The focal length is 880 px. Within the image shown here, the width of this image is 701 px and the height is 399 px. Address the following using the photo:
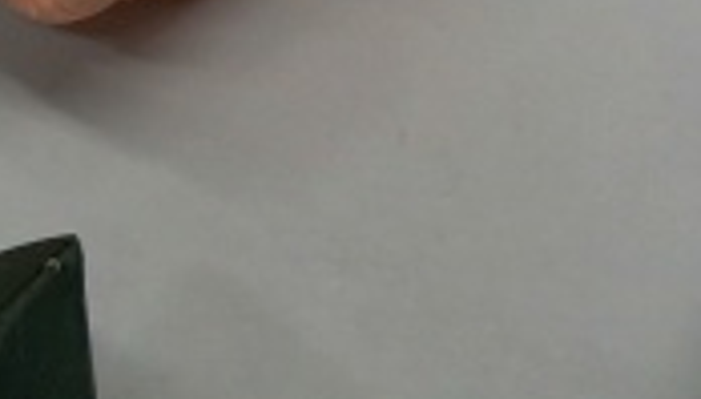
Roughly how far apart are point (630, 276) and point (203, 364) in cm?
6.0

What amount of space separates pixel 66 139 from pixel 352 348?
0.054m

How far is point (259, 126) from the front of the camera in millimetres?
133

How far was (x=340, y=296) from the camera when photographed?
0.394ft

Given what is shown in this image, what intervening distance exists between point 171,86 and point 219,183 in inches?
0.75

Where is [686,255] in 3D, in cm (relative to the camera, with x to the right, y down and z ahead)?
(4.8, 0.8, 12.4)

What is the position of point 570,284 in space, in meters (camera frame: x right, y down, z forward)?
(0.031, 0.012, 0.122)

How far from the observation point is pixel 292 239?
0.124 meters

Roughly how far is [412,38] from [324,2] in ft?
0.053

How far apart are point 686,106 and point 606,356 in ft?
0.147

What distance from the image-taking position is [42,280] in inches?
3.18

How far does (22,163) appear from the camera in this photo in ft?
0.425

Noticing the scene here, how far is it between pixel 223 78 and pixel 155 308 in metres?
0.039

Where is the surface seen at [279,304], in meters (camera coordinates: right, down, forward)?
(-0.010, 0.014, 0.119)

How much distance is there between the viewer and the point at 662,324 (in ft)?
0.391

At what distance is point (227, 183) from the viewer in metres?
0.129

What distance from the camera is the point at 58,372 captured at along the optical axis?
0.081 metres

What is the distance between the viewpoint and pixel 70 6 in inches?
4.73
